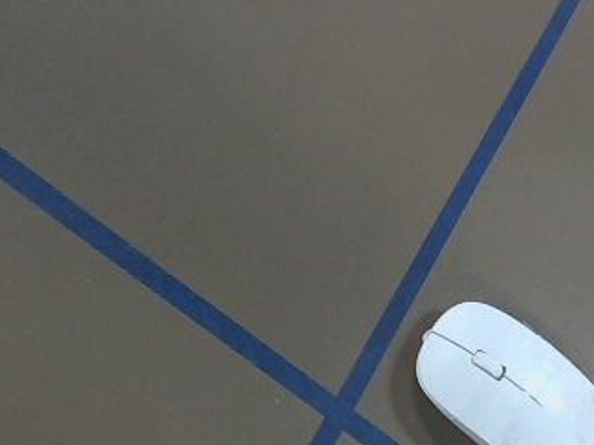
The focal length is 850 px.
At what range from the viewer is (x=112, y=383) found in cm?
32.0

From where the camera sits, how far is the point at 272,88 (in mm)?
377

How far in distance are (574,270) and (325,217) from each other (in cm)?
13.9

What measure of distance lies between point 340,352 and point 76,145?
0.452 feet

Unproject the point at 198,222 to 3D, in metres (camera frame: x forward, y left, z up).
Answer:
(0.349, 0.040, 0.000)

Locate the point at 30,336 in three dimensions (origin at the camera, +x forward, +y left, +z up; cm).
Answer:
(31.2, 9.8, -4.2)

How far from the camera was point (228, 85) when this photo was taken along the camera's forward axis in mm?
369

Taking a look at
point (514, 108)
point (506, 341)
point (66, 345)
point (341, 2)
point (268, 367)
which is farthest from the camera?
point (514, 108)

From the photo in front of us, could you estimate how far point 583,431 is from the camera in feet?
1.244

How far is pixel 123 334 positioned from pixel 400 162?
152mm

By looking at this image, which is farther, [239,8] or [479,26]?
[479,26]

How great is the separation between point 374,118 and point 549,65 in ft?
0.372

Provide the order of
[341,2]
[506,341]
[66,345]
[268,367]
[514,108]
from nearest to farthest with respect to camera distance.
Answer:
[66,345] → [268,367] → [506,341] → [341,2] → [514,108]

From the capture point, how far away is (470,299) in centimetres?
39.4

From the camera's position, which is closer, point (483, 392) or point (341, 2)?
point (483, 392)

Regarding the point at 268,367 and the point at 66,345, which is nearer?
the point at 66,345

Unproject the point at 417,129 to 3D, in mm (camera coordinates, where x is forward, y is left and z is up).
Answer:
(405, -57, 44)

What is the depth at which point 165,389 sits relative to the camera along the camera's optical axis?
328mm

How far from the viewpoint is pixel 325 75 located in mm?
390

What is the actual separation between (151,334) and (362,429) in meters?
0.099

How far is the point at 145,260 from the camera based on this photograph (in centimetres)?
33.6

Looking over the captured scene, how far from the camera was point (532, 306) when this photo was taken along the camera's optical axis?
1.339 ft

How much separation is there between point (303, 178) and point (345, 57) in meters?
0.065
